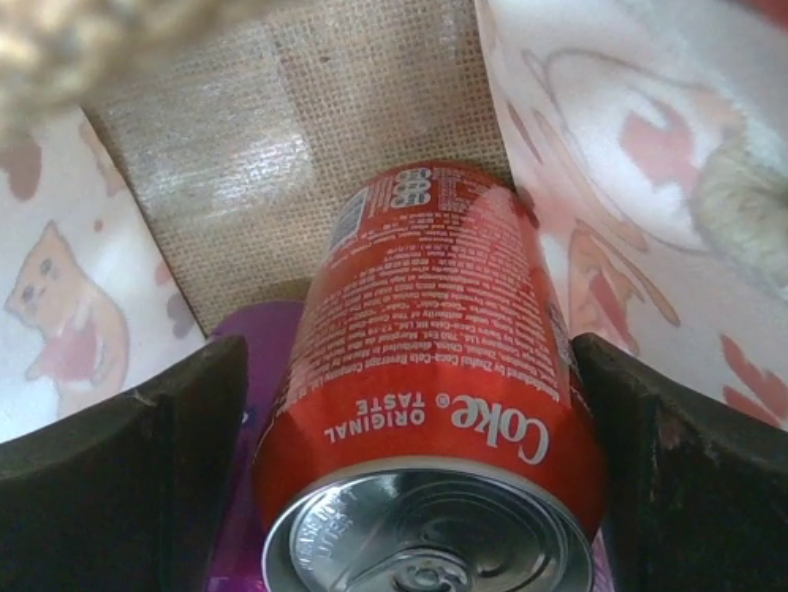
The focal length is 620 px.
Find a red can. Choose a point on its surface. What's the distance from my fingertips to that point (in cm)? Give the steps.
Where the fingertips would meet: pixel (409, 348), depth ~ 15.0 cm
Red can: pixel (429, 464), depth ~ 8.9 cm
Ahead = object depth - fingertip depth = 8.9 - 15.0 = -6.1 cm
Right of the fingertips ~ 0.3 cm
Down from the fingertips ~ 1.0 cm
Distance = sqrt(ahead**2 + right**2 + down**2) = sqrt((-6.1)**2 + 0.3**2 + 1.0**2) = 6.2 cm
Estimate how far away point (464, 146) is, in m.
0.182
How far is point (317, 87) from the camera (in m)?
0.173
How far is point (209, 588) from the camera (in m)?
0.116
